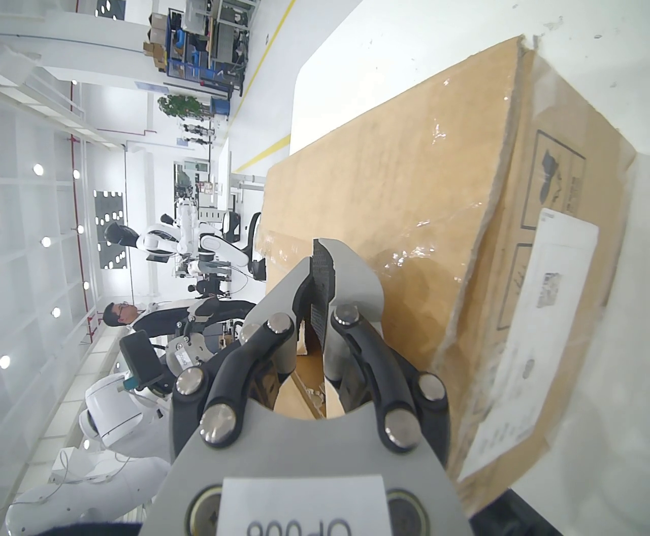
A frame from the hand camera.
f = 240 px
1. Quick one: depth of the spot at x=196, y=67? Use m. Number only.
3.965
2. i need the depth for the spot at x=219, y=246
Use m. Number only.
2.106
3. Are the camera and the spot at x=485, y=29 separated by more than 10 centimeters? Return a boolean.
true
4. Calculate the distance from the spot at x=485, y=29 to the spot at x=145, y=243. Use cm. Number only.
196.4
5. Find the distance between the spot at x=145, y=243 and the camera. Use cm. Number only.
165.3
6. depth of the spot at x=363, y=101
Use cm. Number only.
39.4
